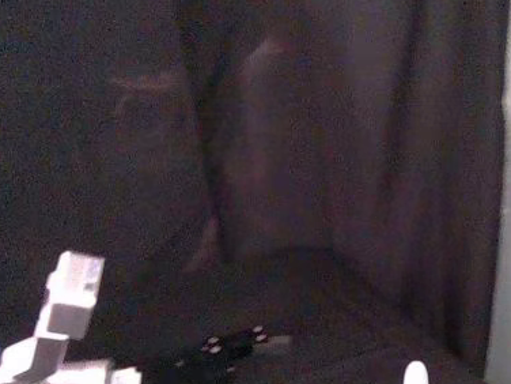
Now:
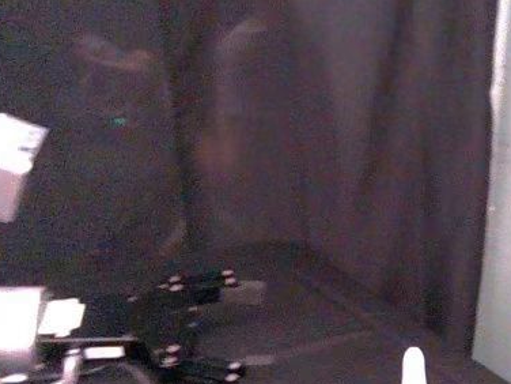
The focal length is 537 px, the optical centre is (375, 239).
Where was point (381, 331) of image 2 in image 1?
[397, 349]
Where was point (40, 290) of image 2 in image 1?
[104, 365]
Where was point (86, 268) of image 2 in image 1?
[131, 283]
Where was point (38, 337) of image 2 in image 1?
out of view
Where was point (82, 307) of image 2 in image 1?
[139, 375]
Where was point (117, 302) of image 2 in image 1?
[167, 368]
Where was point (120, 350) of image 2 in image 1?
out of view
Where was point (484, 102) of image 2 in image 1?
[497, 109]
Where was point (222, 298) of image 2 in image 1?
[254, 351]
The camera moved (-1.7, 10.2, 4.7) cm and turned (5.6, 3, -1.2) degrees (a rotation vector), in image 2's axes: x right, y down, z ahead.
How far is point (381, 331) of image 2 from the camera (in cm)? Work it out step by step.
In image 1: (397, 349)
Lens distortion: small
With the camera's turn undone = (397, 349) rotated by (-5.6, -3, 1.2) degrees = (366, 405)
Parallax in y = 405 - 331 = 74 px
Pixels from centre = 405 - 239 = 166 px
Depth = (focal length · move down - pixels from centre · move ahead) / parallax = (537 · 10.2 - 166 · 4.7) / 74 = (5477.4 - 780.2) / 74 = 4697.2 / 74 = 63.5 cm
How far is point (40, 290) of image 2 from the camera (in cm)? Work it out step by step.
In image 1: (104, 365)
Lens distortion: small
With the camera's turn undone = (104, 365) rotated by (-5.6, -3, 1.2) degrees = (56, 420)
Parallax in y = 420 - 290 = 130 px
Pixels from centre = 420 - 239 = 181 px
Depth = (focal length · move down - pixels from centre · move ahead) / parallax = (537 · 10.2 - 181 · 4.7) / 130 = (5477.4 - 850.7) / 130 = 4626.7 / 130 = 35.6 cm
